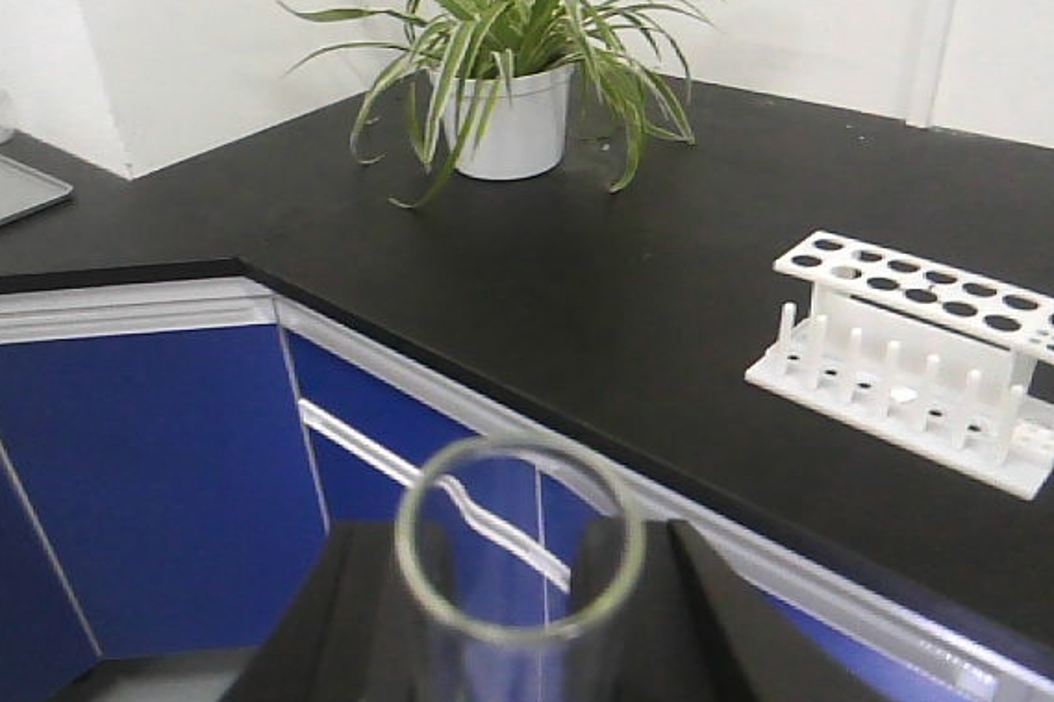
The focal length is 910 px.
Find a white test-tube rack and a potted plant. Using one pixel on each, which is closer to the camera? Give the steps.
White test-tube rack: pixel (915, 349), depth: about 67.2 cm
Potted plant: pixel (502, 12), depth: about 97.5 cm
Depths: 67.2 < 97.5
Closer to the camera: white test-tube rack
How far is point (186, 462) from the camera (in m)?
1.16
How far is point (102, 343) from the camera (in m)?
1.05
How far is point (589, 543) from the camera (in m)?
0.10
